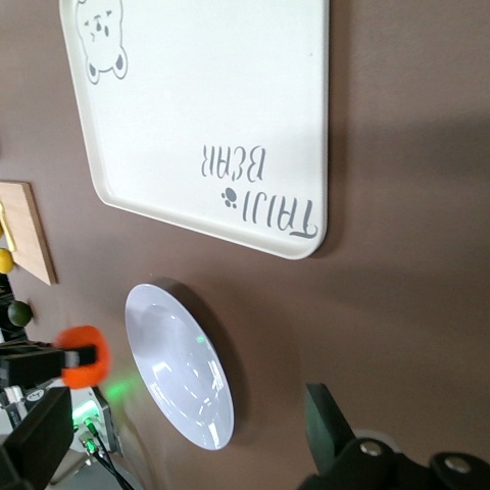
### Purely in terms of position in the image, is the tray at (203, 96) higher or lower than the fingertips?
higher

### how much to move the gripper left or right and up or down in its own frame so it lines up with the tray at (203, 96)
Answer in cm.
right by 0.2 centimeters, up by 17.0 centimeters

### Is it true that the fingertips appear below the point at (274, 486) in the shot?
no

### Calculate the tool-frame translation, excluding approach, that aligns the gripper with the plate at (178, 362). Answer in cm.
left by 3.7 centimeters, down by 13.8 centimeters

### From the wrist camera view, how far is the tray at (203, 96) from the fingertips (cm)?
about 26.6 centimeters

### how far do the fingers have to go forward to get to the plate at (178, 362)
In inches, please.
about 13.9 inches

